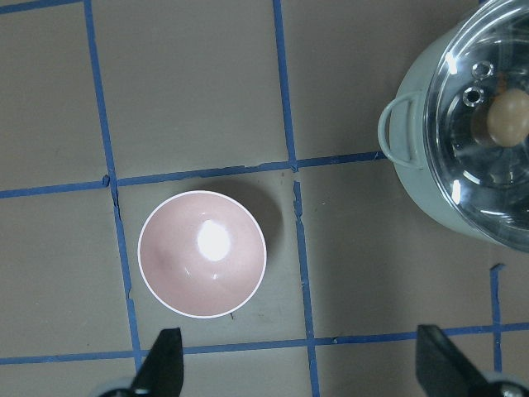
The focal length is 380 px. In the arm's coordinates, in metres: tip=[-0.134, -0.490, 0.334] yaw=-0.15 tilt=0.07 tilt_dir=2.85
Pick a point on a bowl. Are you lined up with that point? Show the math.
Bowl: at (202, 247)
Spot straight below the gripper: (295, 219)
Gap right in the picture: about -0.121 m
Gap up in the picture: about -0.036 m
Picture right, in the arm's axes = (cos(yaw), sin(yaw)) = (cos(-0.15), sin(-0.15)) = (0.989, -0.149)
Picture up, in the arm's axes = (-sin(yaw), cos(yaw)) = (0.149, 0.989)
Move = gap right * picture right + gap up * picture up = -0.121 * (0.989, -0.149) + (-0.036) * (0.149, 0.989) = (-0.125, -0.018) m
New position = tip + move = (-0.134, -0.490) + (-0.125, -0.018) = (-0.259, -0.508) m
Length of the move = sqrt((-0.125)^2 + (-0.018)^2) = 0.126 m
Lined up (within 0.02 m)? 0.126 >= 0.02, so no
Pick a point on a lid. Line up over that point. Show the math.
Lid: at (476, 113)
Spot straight below the gripper: (295, 219)
Gap right in the picture: about 0.197 m
Gap up in the picture: about 0.124 m
Picture right, in the arm's axes = (cos(yaw), sin(yaw)) = (cos(-0.15), sin(-0.15)) = (0.989, -0.149)
Picture up, in the arm's axes = (-sin(yaw), cos(yaw)) = (0.149, 0.989)
Move = gap right * picture right + gap up * picture up = 0.197 * (0.989, -0.149) + 0.124 * (0.149, 0.989) = (0.213, 0.093) m
New position = tip + move = (-0.134, -0.490) + (0.213, 0.093) = (0.079, -0.397) m
Length of the move = sqrt(0.213^2 + 0.093^2) = 0.232 m
Already lined up (within 0.02 m)? 0.232 >= 0.02, so no
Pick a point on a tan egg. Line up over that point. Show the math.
Tan egg: at (507, 117)
Spot straight below the gripper: (295, 219)
Gap right in the picture: about 0.217 m
Gap up in the picture: about 0.116 m
Picture right, in the arm's axes = (cos(yaw), sin(yaw)) = (cos(-0.15), sin(-0.15)) = (0.989, -0.149)
Picture up, in the arm's axes = (-sin(yaw), cos(yaw)) = (0.149, 0.989)
Move = gap right * picture right + gap up * picture up = 0.217 * (0.989, -0.149) + 0.116 * (0.149, 0.989) = (0.232, 0.082) m
New position = tip + move = (-0.134, -0.490) + (0.232, 0.082) = (0.098, -0.408) m
Length of the move = sqrt(0.232^2 + 0.082^2) = 0.246 m
Already lined up (within 0.02 m)? 0.246 >= 0.02, so no
